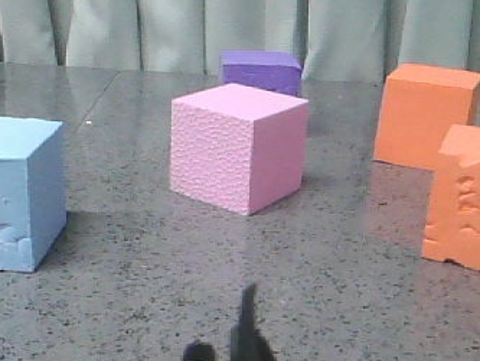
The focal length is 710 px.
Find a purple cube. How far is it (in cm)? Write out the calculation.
Position in the image: (274, 72)
Edges: (221, 67), (300, 75)
Apparent span = √((300 − 221)² + (75 − 67)²) = 79 px
Actual span ≈ 6.0 cm
Depth = focal length × actual span ÷ apparent span = 710 × 6.0 ÷ 79 = 53.9 cm
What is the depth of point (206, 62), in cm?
76.6
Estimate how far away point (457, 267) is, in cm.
36.9
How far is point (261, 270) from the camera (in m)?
0.357
